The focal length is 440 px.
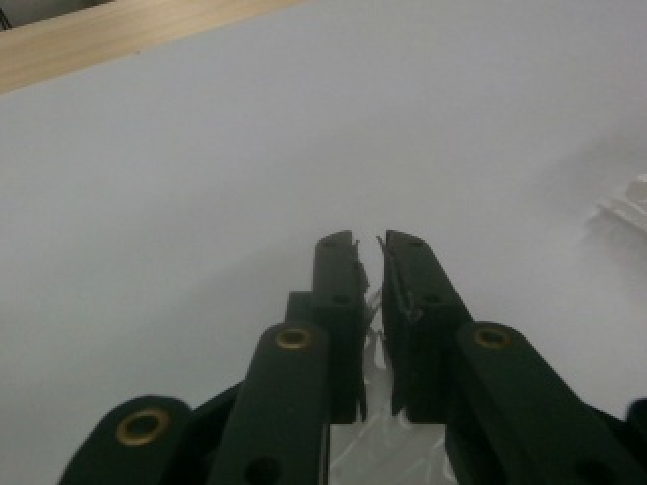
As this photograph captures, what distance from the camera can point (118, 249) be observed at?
0.555ft

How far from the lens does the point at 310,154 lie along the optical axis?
0.195 metres

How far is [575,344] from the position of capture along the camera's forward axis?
14.4 cm

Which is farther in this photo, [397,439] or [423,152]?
[423,152]

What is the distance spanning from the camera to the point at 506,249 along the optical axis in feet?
0.542

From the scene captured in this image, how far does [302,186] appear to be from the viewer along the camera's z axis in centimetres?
18.5

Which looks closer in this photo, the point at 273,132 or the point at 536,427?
the point at 536,427

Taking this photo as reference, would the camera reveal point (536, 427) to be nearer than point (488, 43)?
Yes

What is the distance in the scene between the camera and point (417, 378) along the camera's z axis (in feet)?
0.263

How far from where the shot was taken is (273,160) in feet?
0.634

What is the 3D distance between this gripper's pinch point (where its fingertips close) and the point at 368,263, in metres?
0.051

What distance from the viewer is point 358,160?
19.2 cm

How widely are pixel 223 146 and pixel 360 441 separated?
140 mm

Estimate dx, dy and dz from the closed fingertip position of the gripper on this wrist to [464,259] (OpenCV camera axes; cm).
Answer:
(4.2, -0.1, 5.0)

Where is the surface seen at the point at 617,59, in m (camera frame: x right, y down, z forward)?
(0.155, -0.096, 0.228)

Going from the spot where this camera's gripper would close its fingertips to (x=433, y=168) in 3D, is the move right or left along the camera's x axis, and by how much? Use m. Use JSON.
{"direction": "right", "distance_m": 0.037}

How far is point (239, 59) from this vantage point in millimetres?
233

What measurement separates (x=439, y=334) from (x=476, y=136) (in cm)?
14.6

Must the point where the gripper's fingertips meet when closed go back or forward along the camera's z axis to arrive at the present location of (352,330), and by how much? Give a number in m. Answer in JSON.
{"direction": "back", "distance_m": 0.033}

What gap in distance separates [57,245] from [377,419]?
5.44 inches

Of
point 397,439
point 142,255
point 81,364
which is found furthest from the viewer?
point 142,255

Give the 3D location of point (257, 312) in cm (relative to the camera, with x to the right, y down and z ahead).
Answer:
(-2.3, 2.4, 15.4)

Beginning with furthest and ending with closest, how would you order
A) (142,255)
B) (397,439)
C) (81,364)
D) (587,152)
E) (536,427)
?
1. (587,152)
2. (142,255)
3. (81,364)
4. (397,439)
5. (536,427)

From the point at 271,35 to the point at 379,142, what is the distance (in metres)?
0.100

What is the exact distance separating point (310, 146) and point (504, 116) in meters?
0.093

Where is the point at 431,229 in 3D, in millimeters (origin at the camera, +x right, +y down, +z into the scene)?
(42, -5, 171)

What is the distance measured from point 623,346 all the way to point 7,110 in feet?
0.924
